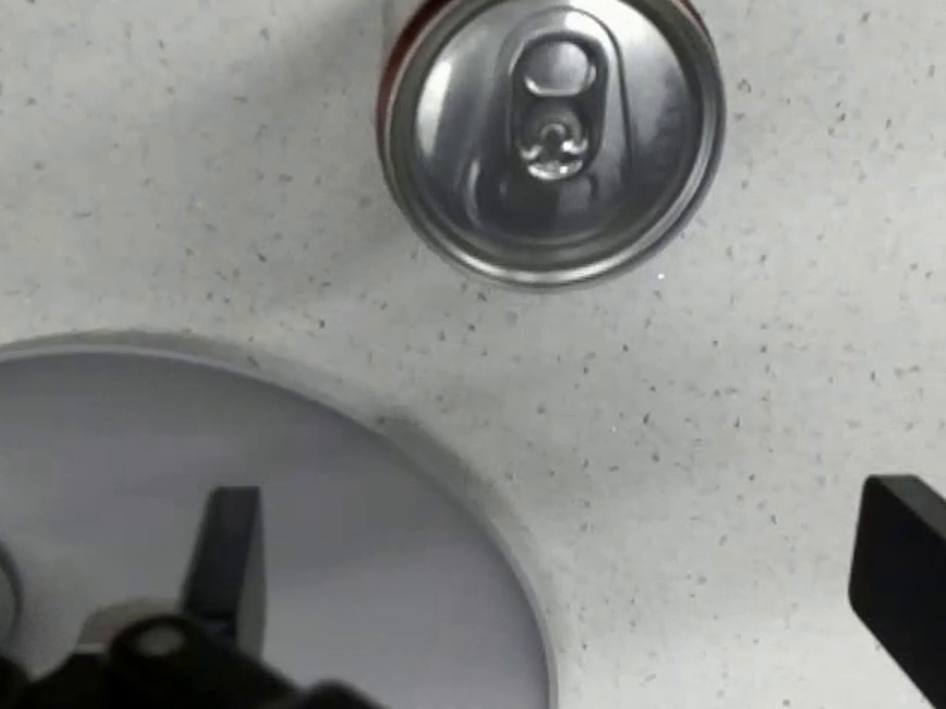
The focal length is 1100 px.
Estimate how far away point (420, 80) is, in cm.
17.5
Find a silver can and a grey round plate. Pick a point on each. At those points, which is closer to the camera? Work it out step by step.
Silver can: at (554, 86), depth ≈ 17.5 cm
Grey round plate: at (64, 441), depth ≈ 32.5 cm
Comparison: 17.5 < 32.5
Closer: silver can
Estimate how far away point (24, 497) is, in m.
0.335
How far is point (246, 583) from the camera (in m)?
0.132
